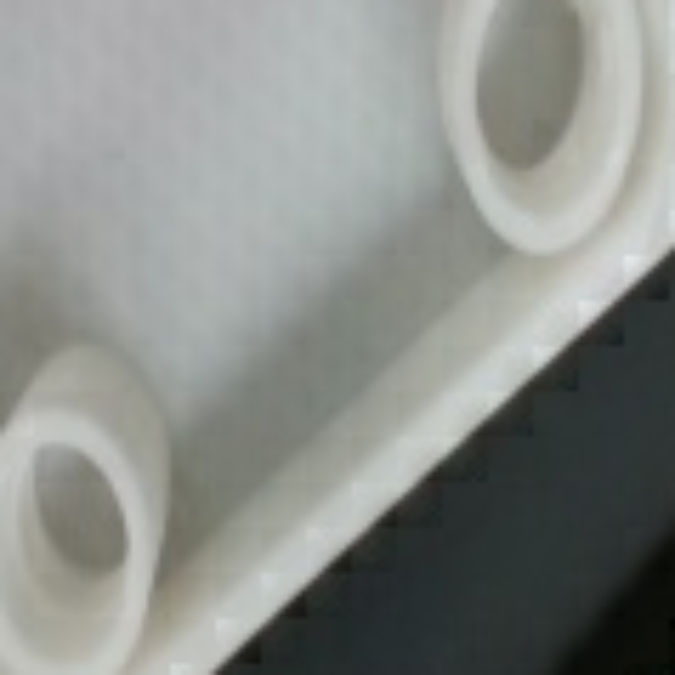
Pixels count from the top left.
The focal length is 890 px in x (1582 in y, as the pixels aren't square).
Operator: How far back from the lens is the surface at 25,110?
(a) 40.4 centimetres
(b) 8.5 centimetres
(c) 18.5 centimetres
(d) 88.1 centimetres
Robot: c
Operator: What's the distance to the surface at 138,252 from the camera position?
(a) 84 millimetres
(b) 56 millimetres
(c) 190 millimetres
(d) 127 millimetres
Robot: c
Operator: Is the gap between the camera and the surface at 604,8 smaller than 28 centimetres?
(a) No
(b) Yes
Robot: b
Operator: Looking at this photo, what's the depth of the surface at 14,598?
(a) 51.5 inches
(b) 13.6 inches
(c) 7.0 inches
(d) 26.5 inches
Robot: c
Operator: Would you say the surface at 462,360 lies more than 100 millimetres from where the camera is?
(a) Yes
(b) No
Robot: a
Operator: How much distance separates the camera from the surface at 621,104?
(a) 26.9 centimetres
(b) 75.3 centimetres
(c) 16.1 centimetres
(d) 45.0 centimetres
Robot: c
